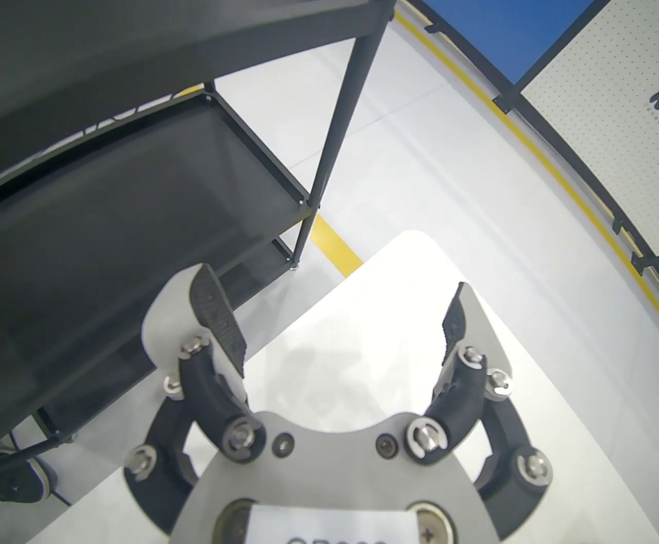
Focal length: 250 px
Prompt: is the black metal shelf rack @ <129, 205> further away than 100 cm from cam
(Y/N)
Response: N.

Prompt: Judging from the image, how far is point <577, 226> from the black metal shelf rack @ <129, 205>? Round it.
Response: Estimated: 213 cm.

Prompt: Estimate the camera's range to point <513, 118>. Round it.
Response: I'd estimate 156 cm.

Prompt: Tell me the distance between the camera and point <465, 28>. Round it.
Response: Roughly 144 cm.

Prompt: What is the distance between the camera and point <368, 385>? Round it.
Response: Close to 21 cm.

Prompt: From the camera, how far is point <470, 239>? Round it.
Response: The depth is 115 cm.

